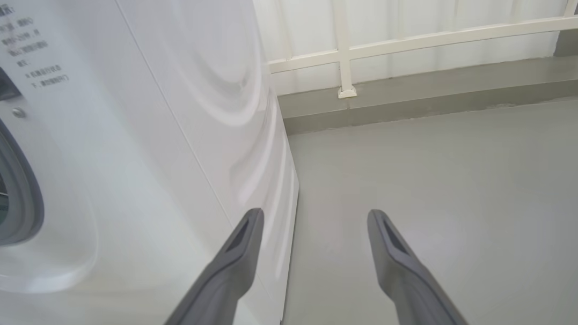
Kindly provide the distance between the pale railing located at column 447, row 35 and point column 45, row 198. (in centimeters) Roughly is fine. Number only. 118
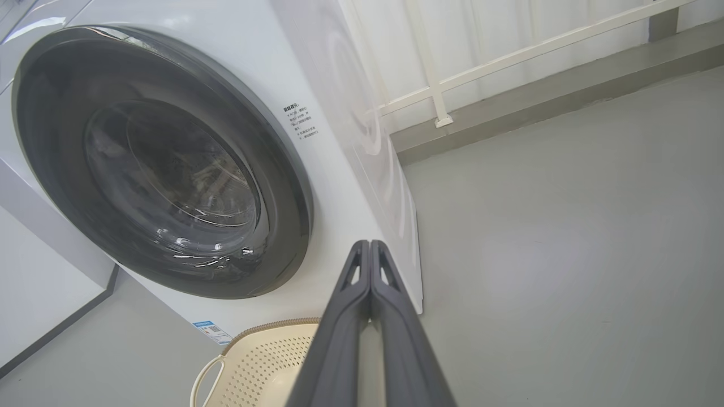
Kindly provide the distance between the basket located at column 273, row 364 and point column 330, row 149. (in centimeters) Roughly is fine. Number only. 53
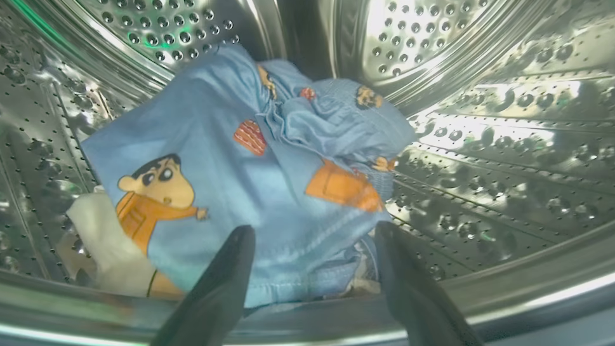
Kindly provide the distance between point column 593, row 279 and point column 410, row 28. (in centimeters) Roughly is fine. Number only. 27
